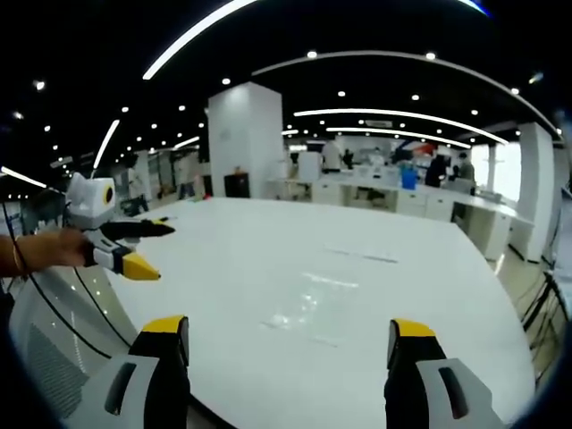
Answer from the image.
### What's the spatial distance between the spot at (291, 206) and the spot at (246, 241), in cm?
53.8

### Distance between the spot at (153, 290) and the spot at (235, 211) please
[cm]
72.5

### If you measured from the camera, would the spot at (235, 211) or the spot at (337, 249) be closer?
spot at (337, 249)

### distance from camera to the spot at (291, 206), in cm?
115.5

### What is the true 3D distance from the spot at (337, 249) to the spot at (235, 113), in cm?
209.6

